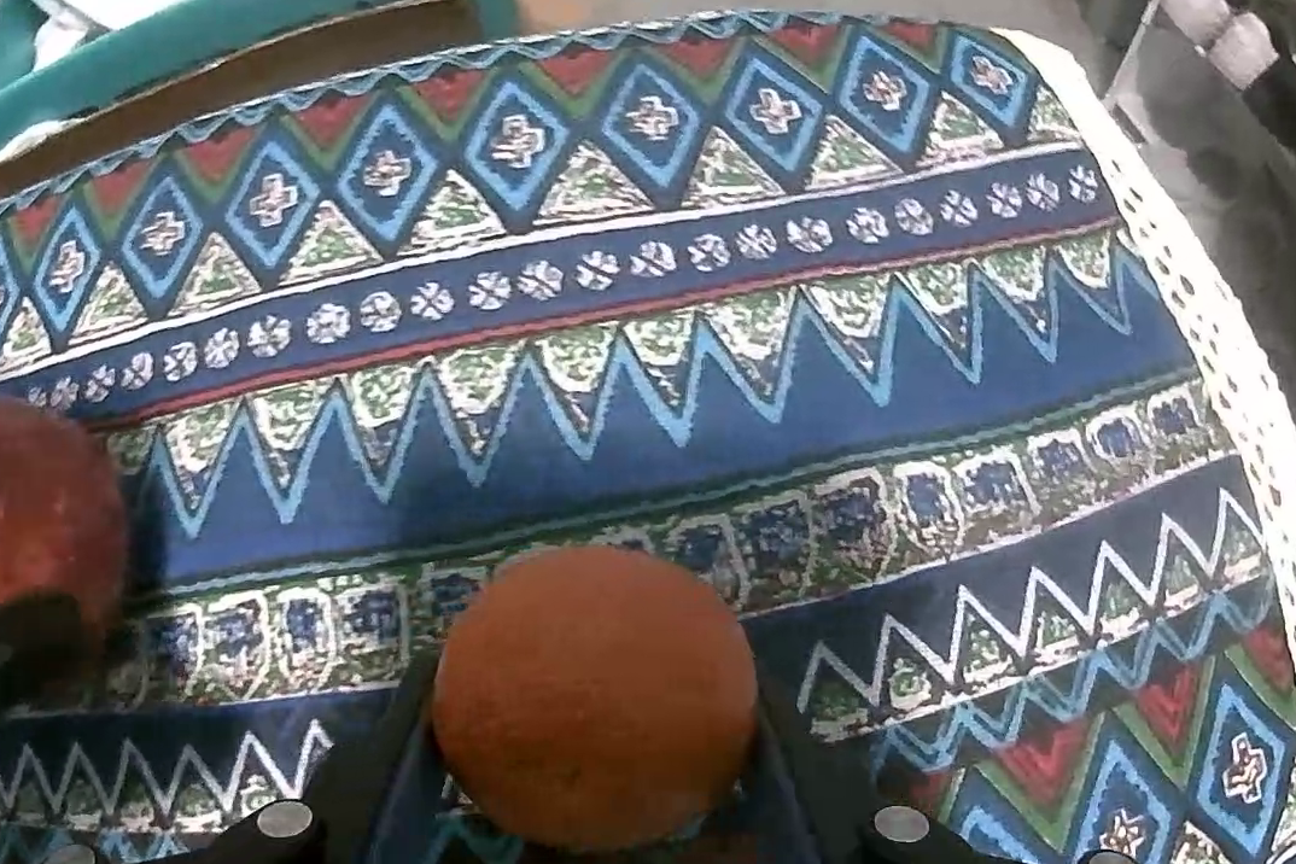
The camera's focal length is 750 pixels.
camera-frame move from the patterned cloth at x=792, y=305 to the red apple at x=1, y=496: 17 centimetres to the left, 5 centimetres down and 6 centimetres back
Which way the patterned cloth at x=792, y=305 moves to reach the small orange at x=597, y=682, left or right in the image: left.
Compared with the small orange at x=597, y=682, the patterned cloth at x=792, y=305 is, in distance from the camera, farther.
Vertical direction of the red apple at x=1, y=496 from the small orange at x=597, y=682 in the frame: up
